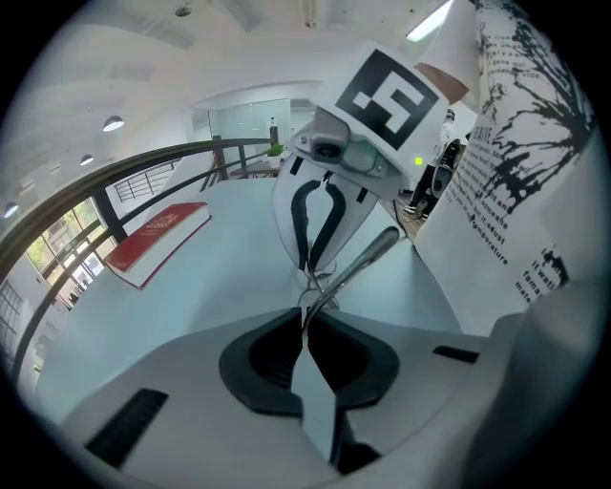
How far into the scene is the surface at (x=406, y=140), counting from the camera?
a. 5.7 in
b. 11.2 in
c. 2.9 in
c
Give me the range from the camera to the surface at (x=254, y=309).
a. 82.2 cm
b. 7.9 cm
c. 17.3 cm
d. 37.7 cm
c
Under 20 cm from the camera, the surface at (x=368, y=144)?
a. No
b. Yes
b
